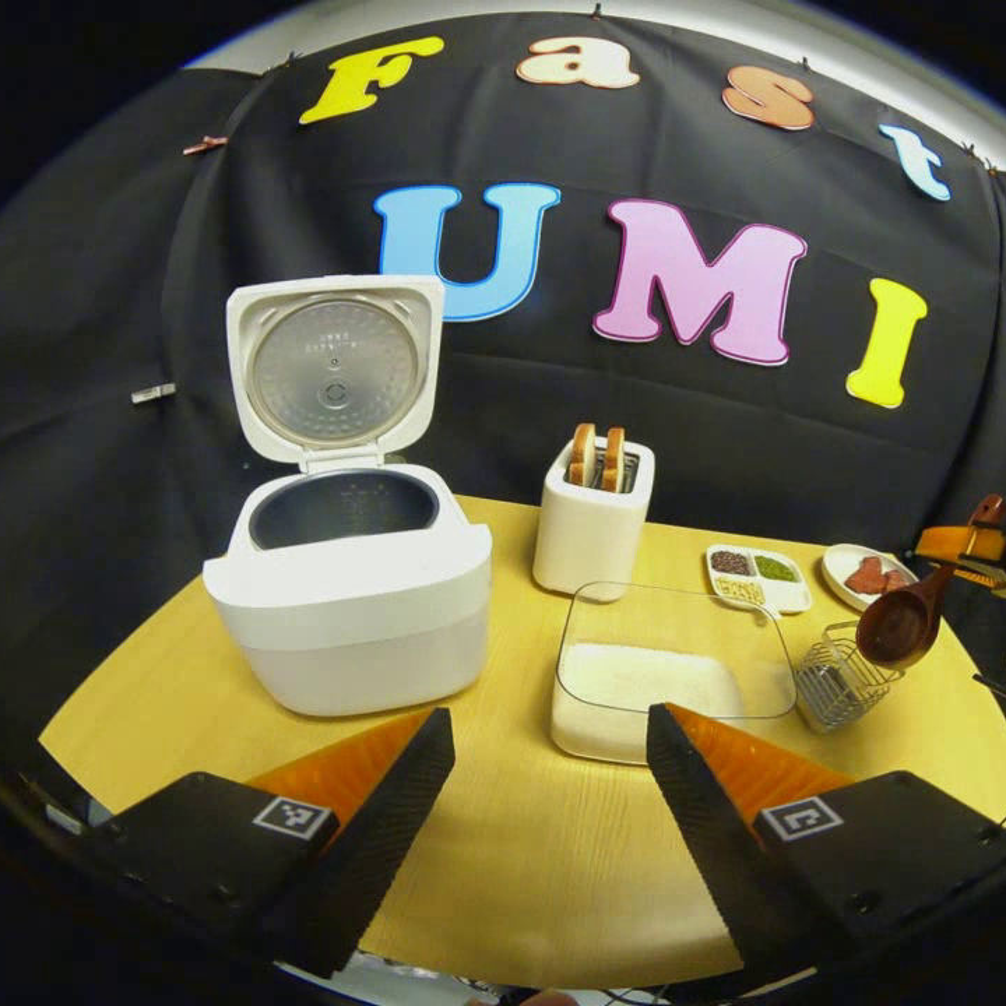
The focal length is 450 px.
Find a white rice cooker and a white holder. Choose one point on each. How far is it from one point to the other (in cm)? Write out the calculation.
White rice cooker: at (352, 570), depth ≈ 27.7 cm
White holder: at (588, 528), depth ≈ 49.4 cm
Offset across the image ≈ 17.9 cm
Depth offset = 49.4 - 27.7 = 21.7 cm
Straight-line distance = √(offset across the image² + depth offset²) = √(17.9² + 21.7²) = 28.1 cm
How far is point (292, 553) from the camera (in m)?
0.278
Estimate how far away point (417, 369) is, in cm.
47.7
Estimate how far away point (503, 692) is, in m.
0.410
